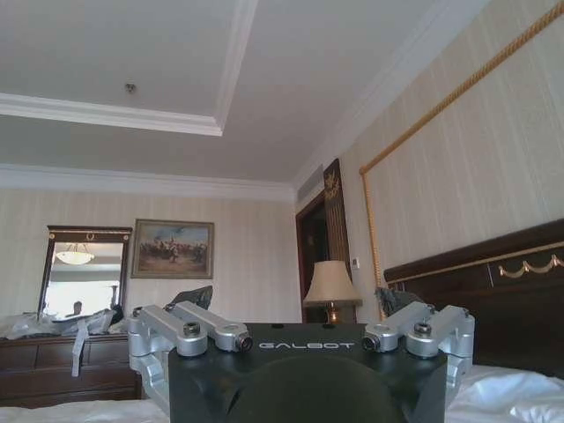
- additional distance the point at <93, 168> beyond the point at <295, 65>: 1.2 m
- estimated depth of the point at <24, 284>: 3.2 m
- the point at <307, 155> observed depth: 3.6 m
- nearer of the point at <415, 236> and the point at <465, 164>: the point at <465, 164>
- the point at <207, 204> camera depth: 3.9 m
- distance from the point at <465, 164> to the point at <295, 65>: 1.3 m
